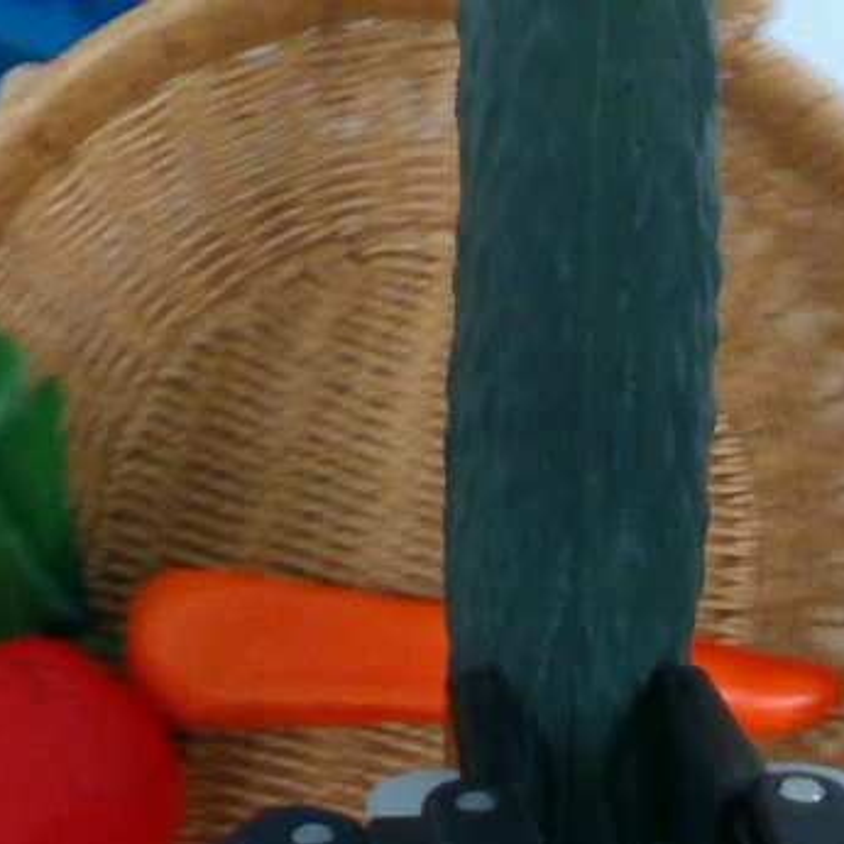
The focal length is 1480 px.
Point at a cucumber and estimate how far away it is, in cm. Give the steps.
Pixel: (578, 426)
Endpoints: (449, 482), (708, 491)
Size in the image = √((708 − 449)² + (491 − 482)²) = 259 px
Actual size ≈ 3.3 cm
Depth = focal length × actual size ÷ size in the image = 1480 × 3.3 ÷ 259 = 18.9 cm
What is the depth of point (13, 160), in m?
0.367
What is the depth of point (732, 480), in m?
0.396
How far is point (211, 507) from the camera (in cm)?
40.0
